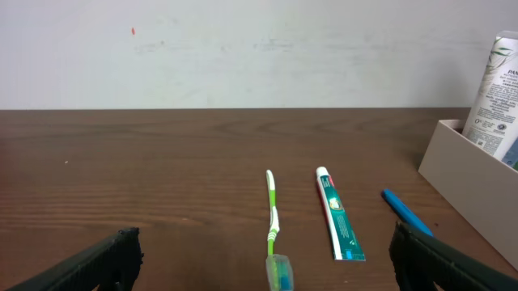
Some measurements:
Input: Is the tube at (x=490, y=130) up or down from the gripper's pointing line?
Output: down
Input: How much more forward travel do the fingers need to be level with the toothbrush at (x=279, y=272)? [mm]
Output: 102 millimetres
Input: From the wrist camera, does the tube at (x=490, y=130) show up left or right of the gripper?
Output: right
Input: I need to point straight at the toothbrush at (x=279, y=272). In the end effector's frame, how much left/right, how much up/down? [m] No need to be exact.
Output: right: 0.02 metres / down: 0.15 metres
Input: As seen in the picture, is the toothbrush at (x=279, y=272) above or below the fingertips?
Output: below
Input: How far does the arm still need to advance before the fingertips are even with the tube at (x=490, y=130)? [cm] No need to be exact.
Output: 23 centimetres
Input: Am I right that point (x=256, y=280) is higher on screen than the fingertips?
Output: no
